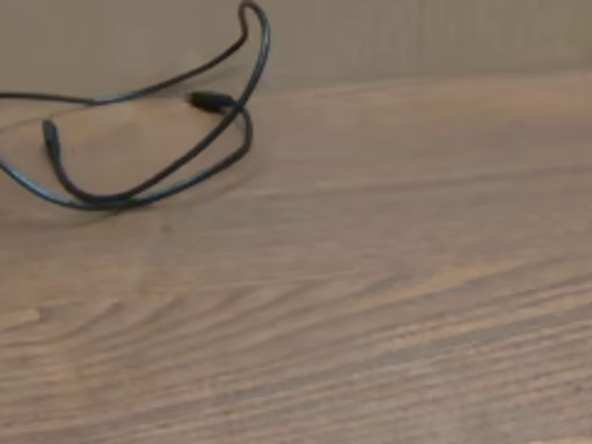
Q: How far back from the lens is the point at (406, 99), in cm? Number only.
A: 58.9
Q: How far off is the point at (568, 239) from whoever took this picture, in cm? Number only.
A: 42.7
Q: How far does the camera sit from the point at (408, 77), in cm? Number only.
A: 62.6
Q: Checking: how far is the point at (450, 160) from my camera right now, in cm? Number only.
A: 50.9
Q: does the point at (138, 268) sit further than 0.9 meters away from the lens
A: no
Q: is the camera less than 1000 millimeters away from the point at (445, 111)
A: yes
